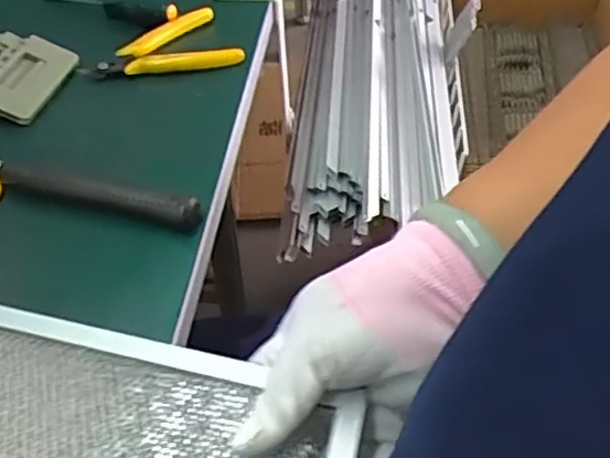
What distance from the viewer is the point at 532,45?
1.025m

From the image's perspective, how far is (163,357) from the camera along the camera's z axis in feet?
1.082

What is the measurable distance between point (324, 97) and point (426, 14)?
0.212m

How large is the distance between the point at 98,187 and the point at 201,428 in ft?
0.563

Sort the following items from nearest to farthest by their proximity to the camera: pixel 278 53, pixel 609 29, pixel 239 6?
1. pixel 239 6
2. pixel 278 53
3. pixel 609 29

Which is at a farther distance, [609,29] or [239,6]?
[609,29]

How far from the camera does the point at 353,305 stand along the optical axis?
29.4 centimetres

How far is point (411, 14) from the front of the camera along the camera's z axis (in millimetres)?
828

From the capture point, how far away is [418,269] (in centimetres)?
29.9

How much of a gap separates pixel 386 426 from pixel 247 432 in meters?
0.075

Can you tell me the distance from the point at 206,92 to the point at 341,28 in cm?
36.3

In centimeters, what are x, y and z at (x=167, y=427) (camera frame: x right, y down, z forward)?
(-6.5, 9.3, 31.1)

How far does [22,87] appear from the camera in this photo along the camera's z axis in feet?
1.624

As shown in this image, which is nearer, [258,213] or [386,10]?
[386,10]

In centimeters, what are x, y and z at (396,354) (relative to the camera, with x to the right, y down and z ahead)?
(4.0, 5.5, 29.2)

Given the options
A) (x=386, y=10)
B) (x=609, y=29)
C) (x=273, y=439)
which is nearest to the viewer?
(x=273, y=439)

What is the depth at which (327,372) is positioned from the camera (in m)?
0.289

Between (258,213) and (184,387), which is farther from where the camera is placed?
(258,213)

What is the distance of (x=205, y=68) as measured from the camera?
520 millimetres

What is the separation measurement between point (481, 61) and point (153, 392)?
81.8 cm

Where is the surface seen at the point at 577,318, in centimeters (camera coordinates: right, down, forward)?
(6.9, 2.3, 17.2)

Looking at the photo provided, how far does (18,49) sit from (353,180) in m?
0.311

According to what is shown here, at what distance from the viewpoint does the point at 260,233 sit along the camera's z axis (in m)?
1.408
